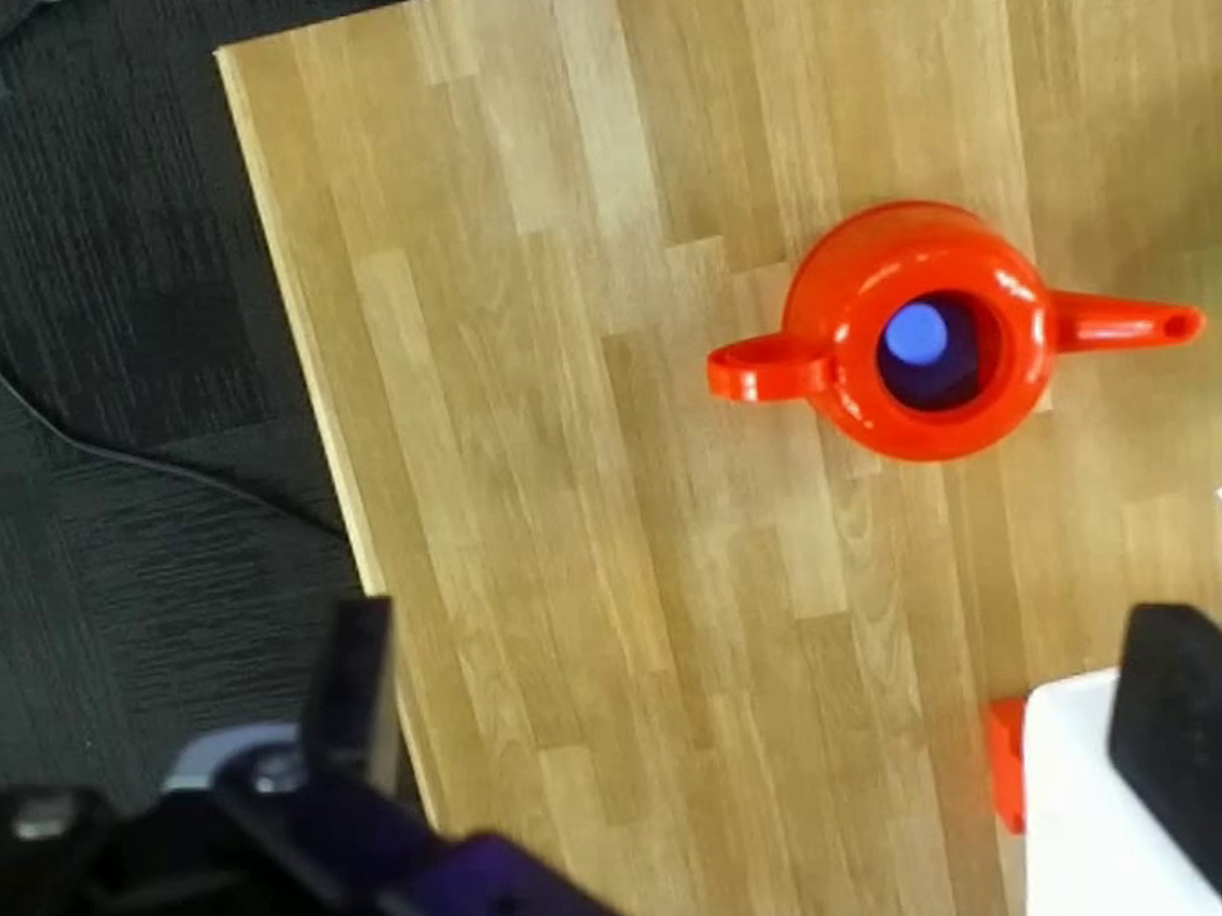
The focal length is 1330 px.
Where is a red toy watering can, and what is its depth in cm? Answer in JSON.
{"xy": [927, 328], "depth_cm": 54.2}
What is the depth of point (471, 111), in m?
0.607
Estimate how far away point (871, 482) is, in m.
0.653
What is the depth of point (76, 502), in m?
1.490
